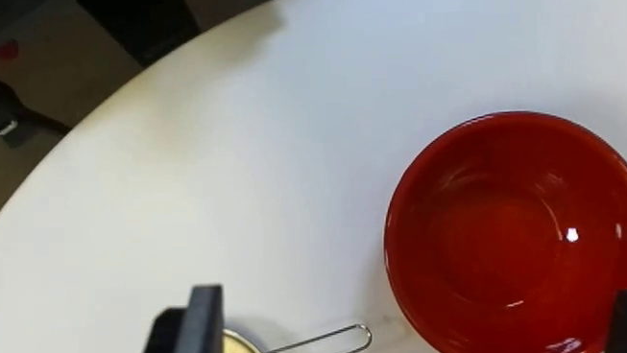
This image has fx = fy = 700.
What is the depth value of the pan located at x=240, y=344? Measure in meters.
~0.484 m
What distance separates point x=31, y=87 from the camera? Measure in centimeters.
~125.4 cm
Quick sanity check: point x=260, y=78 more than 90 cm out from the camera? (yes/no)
No
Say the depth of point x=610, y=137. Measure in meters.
~0.481 m
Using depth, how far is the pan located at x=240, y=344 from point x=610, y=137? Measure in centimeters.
~28.6 cm
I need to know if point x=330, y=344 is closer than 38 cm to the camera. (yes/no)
No
